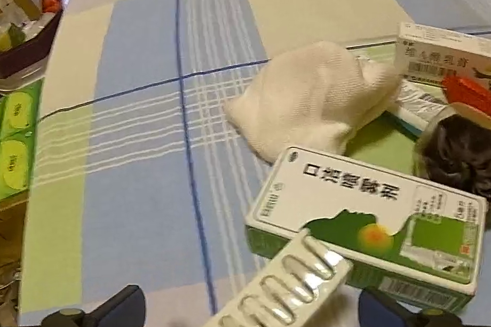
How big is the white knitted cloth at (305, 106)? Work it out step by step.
True size ≈ 8.2 cm
Endpoints: (257, 153), (358, 57)
Size in the image = √((358 − 257)² + (153 − 57)²) = 139 px
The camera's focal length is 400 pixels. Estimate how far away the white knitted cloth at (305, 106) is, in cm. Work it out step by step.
Distance from the camera = focal length × true size / size in the image = 400 × 8.2 / 139 = 23.6 cm
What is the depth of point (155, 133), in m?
0.271
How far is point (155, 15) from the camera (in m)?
0.361
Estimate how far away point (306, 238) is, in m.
0.162
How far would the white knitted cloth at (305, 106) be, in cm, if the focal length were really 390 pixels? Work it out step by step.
Distance from the camera = focal length × true size / size in the image = 390 × 8.2 / 139 = 23.0 cm
